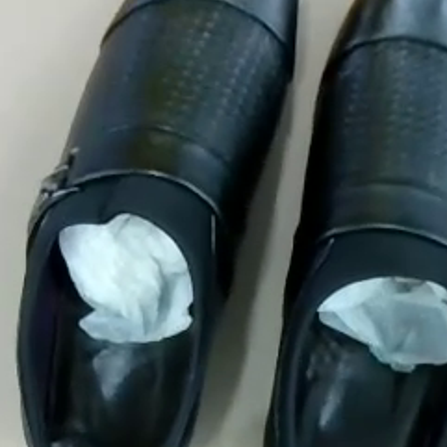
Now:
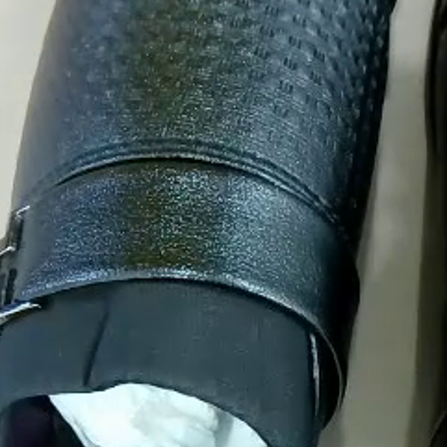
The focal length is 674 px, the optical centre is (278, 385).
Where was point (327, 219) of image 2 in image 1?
[228, 167]
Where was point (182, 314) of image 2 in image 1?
[158, 187]
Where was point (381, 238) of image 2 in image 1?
[287, 220]
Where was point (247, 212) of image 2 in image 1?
[196, 153]
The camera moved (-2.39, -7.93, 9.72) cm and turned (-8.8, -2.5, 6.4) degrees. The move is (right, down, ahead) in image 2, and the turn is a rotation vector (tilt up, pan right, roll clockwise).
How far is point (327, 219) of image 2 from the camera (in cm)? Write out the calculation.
Same point in image 1: (228, 167)
Lens distortion: too large to triangulate
Depth ≈ 11.7 cm
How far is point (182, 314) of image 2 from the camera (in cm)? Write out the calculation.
Same point in image 1: (158, 187)
Lens distortion: too large to triangulate
Depth ≈ 10.0 cm
